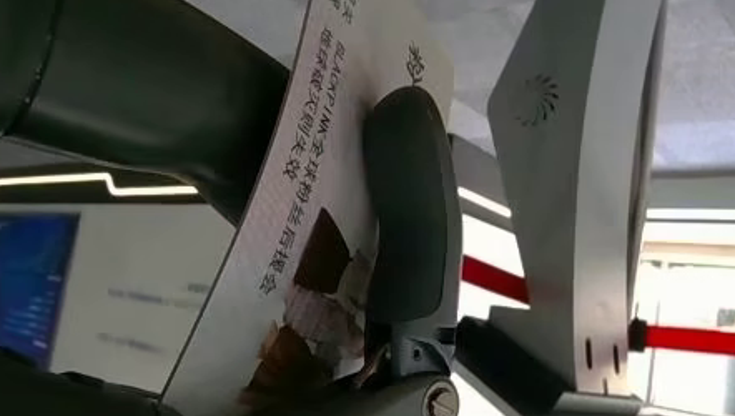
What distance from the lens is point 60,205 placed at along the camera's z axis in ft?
14.97

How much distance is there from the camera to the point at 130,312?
389.6cm

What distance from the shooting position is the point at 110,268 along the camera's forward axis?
409.8cm

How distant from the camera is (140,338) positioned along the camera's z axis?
12.468 feet

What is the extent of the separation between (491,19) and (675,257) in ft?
6.11

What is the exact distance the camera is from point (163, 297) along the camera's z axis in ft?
12.40

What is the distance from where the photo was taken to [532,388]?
1.03m

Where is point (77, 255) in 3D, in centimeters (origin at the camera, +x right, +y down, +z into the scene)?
(-173.9, 28.9, 433.2)

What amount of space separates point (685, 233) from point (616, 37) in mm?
2405

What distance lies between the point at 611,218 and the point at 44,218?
416.9 cm

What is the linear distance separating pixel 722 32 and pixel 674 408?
194.6cm

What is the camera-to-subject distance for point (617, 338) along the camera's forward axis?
123.2 cm

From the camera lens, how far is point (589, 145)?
46.10 inches

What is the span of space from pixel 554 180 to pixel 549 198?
0.102 feet

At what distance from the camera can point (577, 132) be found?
1160 mm

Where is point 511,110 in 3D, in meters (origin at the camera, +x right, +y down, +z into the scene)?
(0.251, -0.168, 1.254)

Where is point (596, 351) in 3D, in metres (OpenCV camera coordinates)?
(0.374, 0.235, 1.144)

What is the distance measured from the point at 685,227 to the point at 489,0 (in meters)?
1.93
